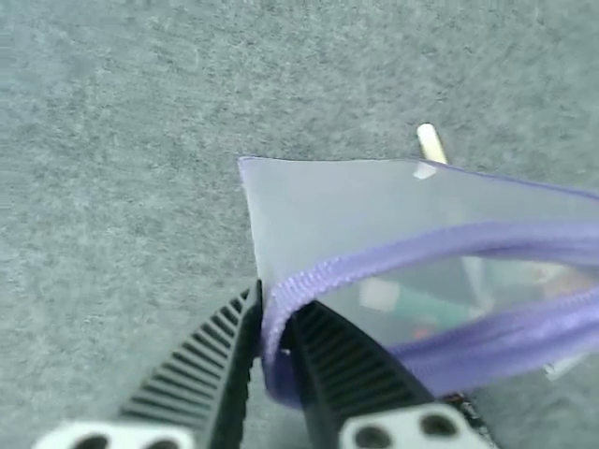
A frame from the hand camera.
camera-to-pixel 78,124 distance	30.4 centimeters
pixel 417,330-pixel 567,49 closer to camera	pixel 417,330
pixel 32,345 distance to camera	26.9 centimeters
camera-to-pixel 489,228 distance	10.6 centimeters
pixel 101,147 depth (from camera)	30.1 centimeters
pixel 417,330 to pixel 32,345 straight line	24.3 centimeters
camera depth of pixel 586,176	32.0 centimeters
